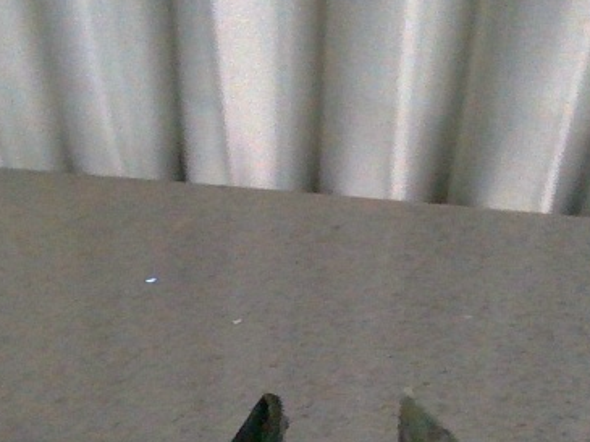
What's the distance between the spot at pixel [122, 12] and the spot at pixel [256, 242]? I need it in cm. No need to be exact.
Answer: 23cm
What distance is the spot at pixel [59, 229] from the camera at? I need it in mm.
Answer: 585mm
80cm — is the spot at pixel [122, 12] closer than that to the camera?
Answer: Yes
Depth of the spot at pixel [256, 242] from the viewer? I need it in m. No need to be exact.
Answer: 0.57m
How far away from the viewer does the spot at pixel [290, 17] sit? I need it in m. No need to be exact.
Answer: 0.56m
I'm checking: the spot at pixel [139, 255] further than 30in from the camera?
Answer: No
